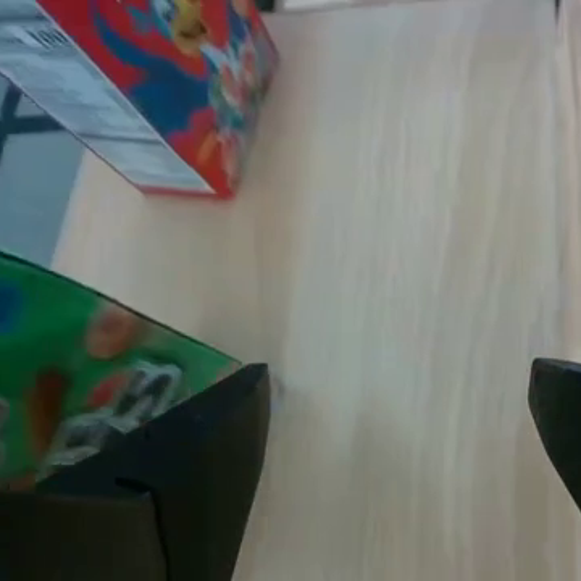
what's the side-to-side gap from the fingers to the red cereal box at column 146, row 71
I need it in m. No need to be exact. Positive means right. -0.07
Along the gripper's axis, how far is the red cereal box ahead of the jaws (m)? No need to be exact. 0.07
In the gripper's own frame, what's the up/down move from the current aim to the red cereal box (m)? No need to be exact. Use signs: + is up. 0.07
